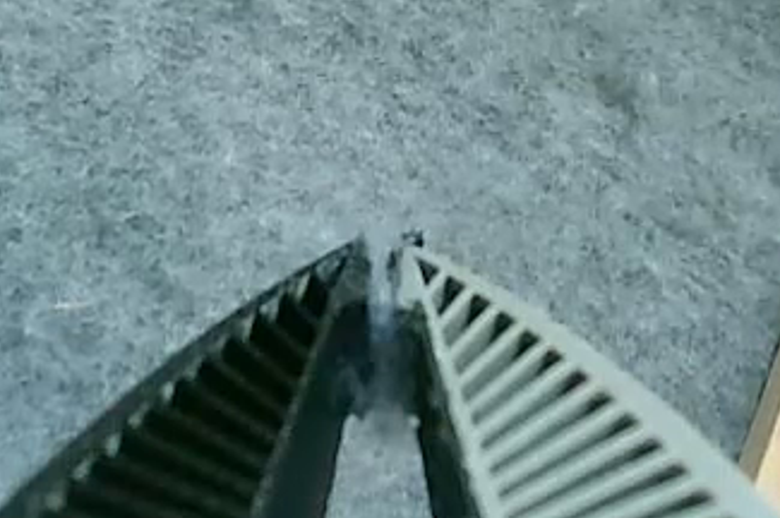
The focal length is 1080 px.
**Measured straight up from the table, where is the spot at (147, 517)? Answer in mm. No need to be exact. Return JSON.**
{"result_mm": 80}

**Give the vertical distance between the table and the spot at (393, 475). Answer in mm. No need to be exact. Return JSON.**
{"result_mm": 0}

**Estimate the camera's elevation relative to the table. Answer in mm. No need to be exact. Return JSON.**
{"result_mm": 173}

